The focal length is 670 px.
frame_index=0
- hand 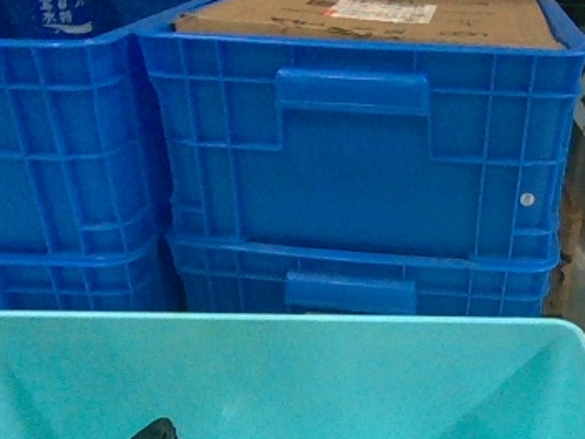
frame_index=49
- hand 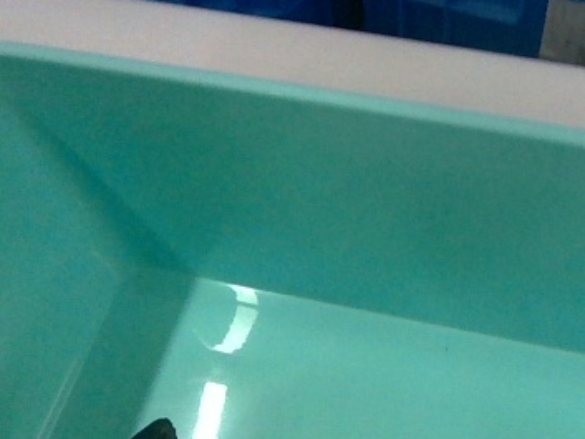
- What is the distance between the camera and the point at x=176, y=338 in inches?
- 9.4 inches
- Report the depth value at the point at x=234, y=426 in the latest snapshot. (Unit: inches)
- 8.6 inches
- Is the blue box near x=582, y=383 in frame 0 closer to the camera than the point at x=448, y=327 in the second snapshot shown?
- No
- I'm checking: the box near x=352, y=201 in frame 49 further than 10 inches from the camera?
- No
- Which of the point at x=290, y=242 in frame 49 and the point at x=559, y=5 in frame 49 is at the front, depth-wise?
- The point at x=290, y=242 in frame 49
